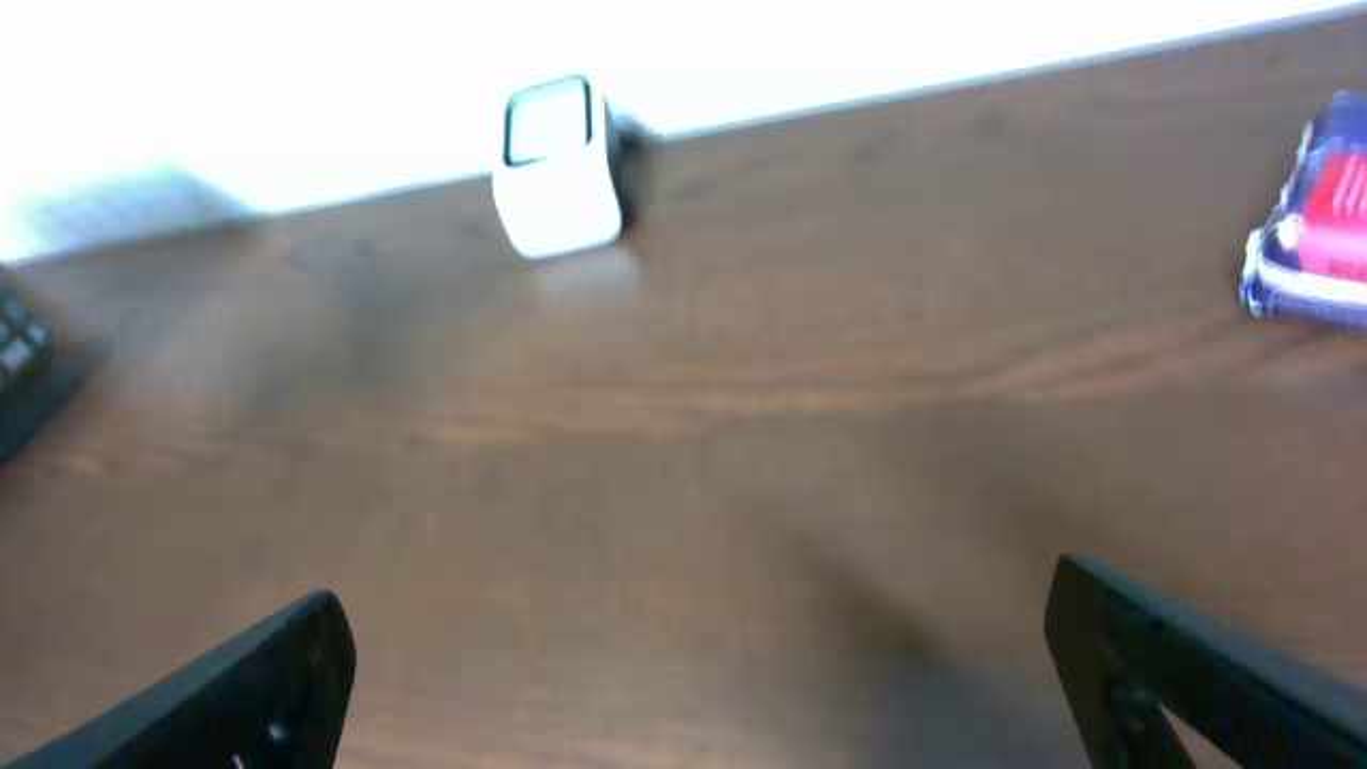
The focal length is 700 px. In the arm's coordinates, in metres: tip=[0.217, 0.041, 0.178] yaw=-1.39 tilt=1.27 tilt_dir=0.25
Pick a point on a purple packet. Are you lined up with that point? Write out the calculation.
Purple packet: pixel (1303, 280)
Spot straight below the gripper: below the image
Gap right in the image ≈ 0.249 m
Gap up in the image ≈ 0.211 m
Image right, in the arm's axes = (cos(yaw), sin(yaw)) = (cos(-1.39), sin(-1.39)) = (0.180, -0.984)
Image up, in the arm's axes = (-sin(yaw), cos(yaw)) = (0.984, 0.180)
Move = gap right · image right + gap up · image up = 0.249 · (0.180, -0.984) + 0.211 · (0.984, 0.180) = (0.252, -0.207) m
Goal = tip + move = (0.217, 0.041) + (0.252, -0.207) = (0.469, -0.166) m
Distance to move = √(0.252² + (-0.207)²) = 0.326 m
Lined up (within 0.02 m)? 0.326 ≥ 0.02, so no
